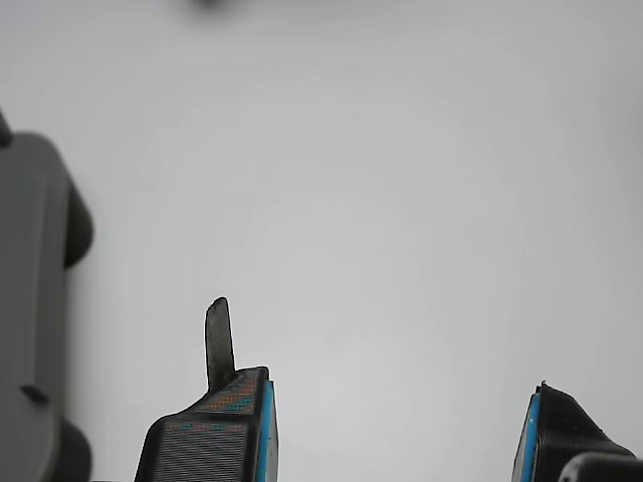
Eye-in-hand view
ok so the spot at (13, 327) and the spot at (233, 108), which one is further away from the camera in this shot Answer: spot at (233, 108)
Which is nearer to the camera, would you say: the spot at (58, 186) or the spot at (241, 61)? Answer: spot at (58, 186)
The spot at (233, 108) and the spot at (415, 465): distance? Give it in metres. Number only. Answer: 0.21
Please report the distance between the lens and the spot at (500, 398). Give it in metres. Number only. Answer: 0.29
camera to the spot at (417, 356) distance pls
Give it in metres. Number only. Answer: 0.30
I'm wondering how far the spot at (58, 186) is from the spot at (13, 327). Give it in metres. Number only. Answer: 0.07
